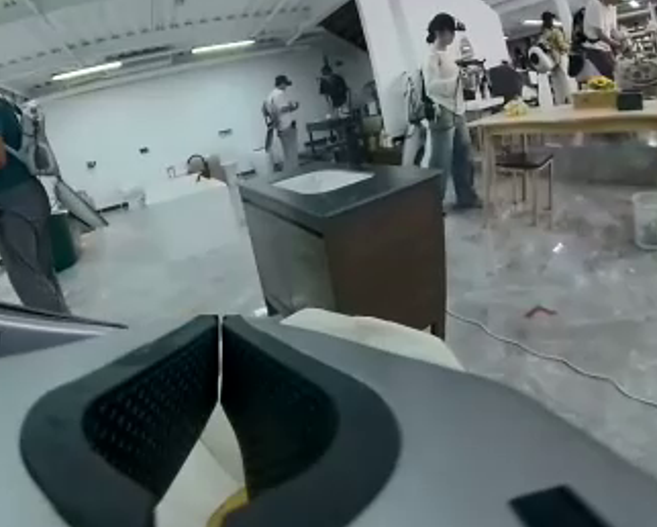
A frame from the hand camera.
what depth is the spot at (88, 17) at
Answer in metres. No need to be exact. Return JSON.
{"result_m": 2.02}
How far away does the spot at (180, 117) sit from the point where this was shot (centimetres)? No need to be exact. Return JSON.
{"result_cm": 389}
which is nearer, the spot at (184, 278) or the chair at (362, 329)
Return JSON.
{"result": "chair at (362, 329)"}
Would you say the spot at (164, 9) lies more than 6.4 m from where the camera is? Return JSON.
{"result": false}
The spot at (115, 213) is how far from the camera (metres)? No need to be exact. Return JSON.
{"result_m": 4.05}
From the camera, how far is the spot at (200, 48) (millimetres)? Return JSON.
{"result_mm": 3506}
